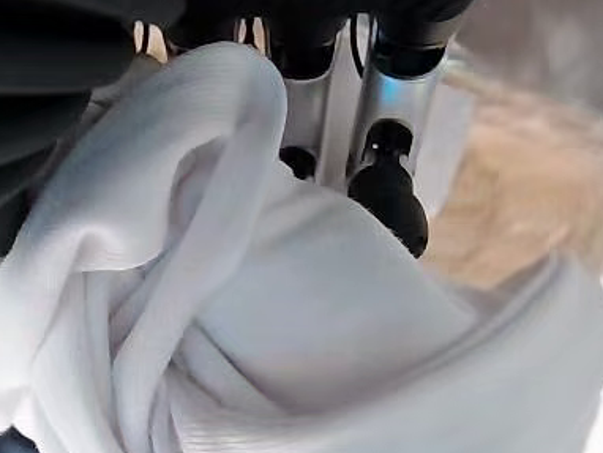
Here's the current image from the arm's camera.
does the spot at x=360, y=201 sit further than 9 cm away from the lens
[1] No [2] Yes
[2]
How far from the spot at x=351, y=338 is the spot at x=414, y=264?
1.9 cm
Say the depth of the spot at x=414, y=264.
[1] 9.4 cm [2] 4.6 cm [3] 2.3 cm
[1]
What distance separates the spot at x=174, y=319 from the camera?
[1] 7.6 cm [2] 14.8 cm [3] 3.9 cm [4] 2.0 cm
[1]
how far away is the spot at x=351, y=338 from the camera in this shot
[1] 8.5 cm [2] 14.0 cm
[1]
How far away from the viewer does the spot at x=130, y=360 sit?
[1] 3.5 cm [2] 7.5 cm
[2]
